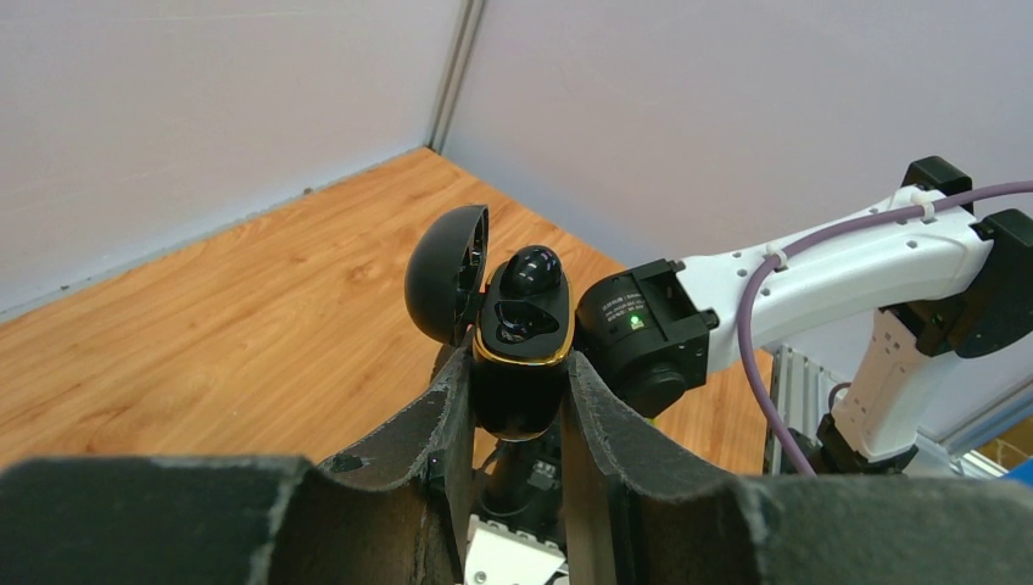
The tiny black earbud at (x=532, y=274) has a width of 1.4 centimeters.
The tiny black earbud at (x=532, y=274) is at a depth of 11.7 centimeters.
